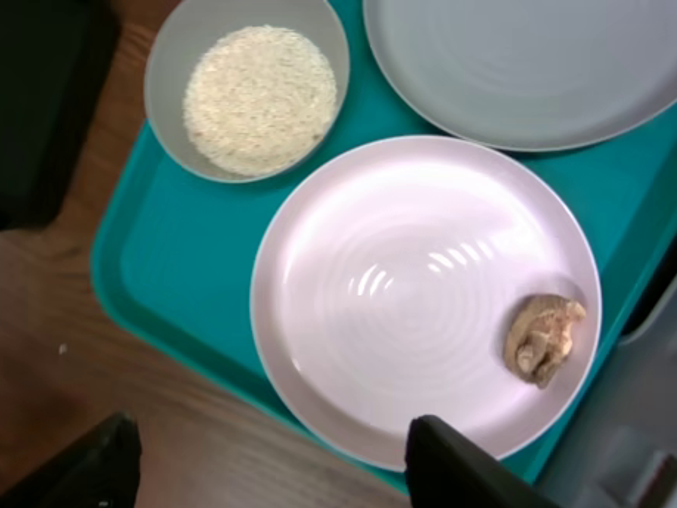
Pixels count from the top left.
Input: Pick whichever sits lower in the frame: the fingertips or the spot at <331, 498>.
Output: the spot at <331, 498>
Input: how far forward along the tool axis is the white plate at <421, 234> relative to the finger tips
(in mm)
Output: approx. 193 mm
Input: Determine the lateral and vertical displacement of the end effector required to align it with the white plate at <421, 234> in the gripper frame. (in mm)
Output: right: 87 mm, then down: 30 mm
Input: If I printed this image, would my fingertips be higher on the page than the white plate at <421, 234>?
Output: no
